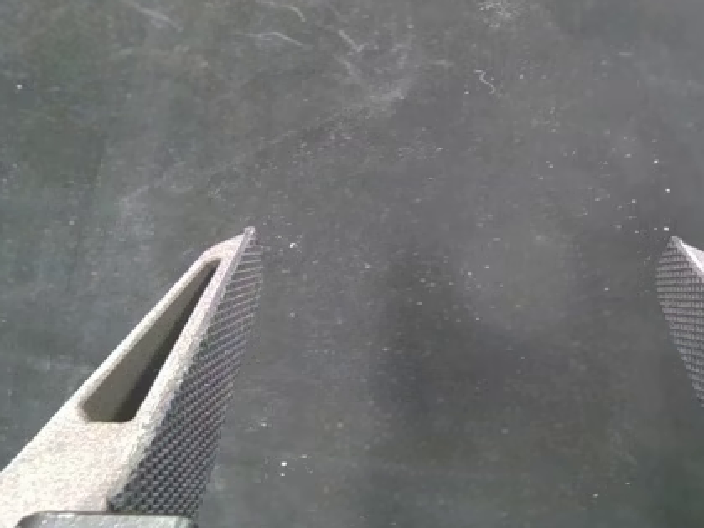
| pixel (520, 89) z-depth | 250 millimeters |
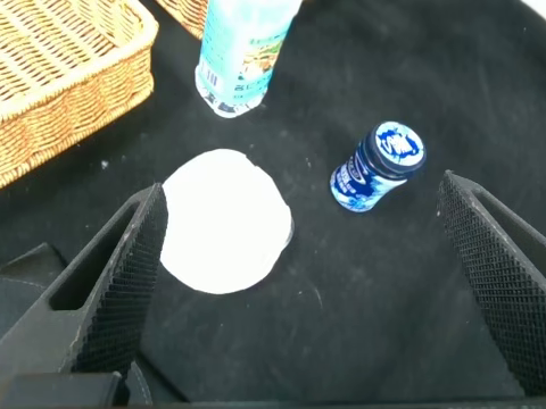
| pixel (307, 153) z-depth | 349 millimeters |
